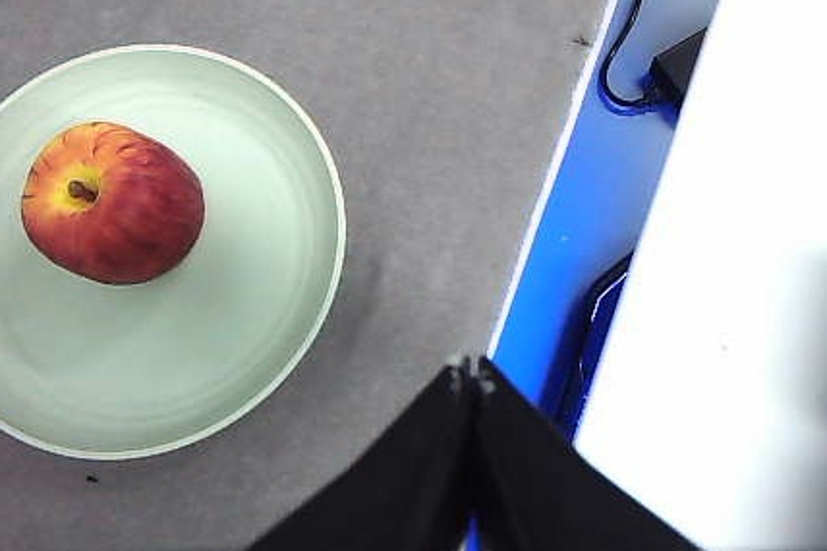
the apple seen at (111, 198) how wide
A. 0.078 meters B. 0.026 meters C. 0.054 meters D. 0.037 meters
A. 0.078 meters
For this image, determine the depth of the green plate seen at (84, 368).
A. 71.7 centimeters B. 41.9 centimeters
B. 41.9 centimeters
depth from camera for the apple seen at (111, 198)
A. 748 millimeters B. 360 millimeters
B. 360 millimeters
